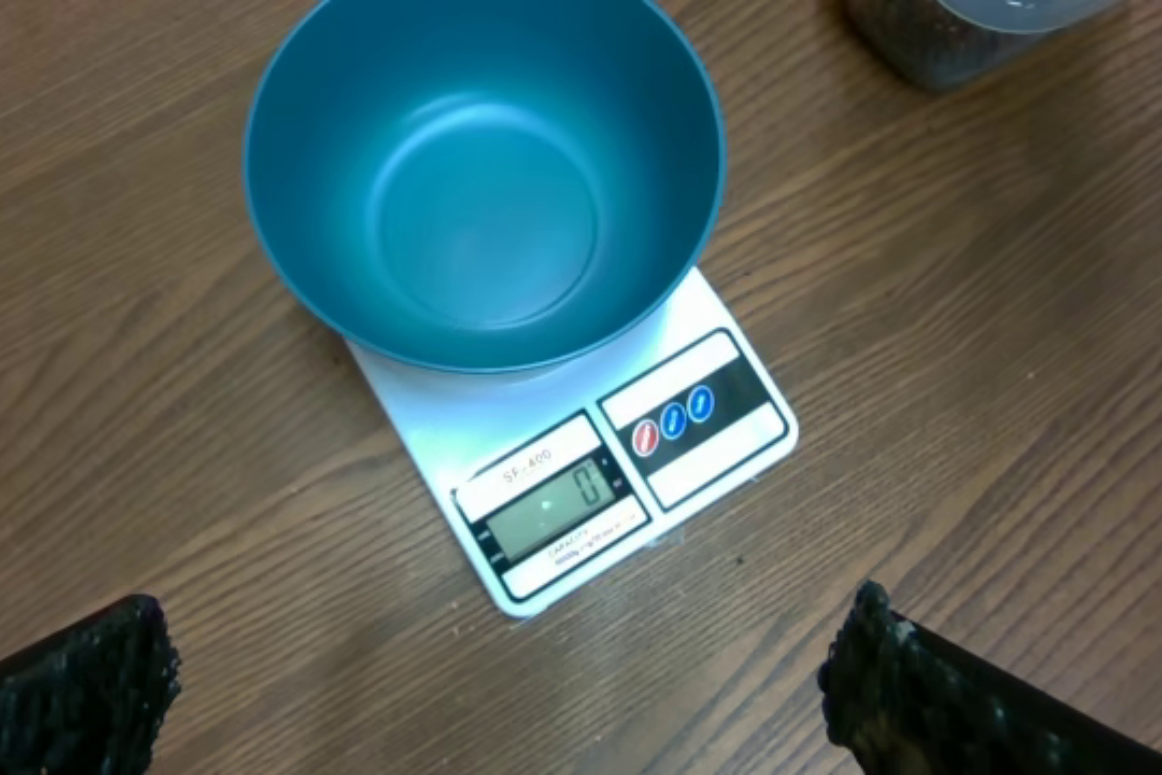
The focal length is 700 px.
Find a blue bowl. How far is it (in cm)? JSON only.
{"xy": [485, 138], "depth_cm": 31.3}
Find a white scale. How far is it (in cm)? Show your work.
Position in the image: (577, 453)
Endpoints: (431, 489), (725, 310)
Apparent size = sqrt((725 - 431)**2 + (489 - 310)**2) = 344 px
Real size ~ 15.2 cm
Depth = focal length * real size / apparent size = 700 * 15.2 / 344 = 30.9 cm
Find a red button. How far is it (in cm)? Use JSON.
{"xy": [648, 431], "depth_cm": 30.2}
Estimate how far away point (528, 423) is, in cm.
30.0
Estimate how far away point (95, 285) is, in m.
0.34
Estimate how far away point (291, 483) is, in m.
0.32
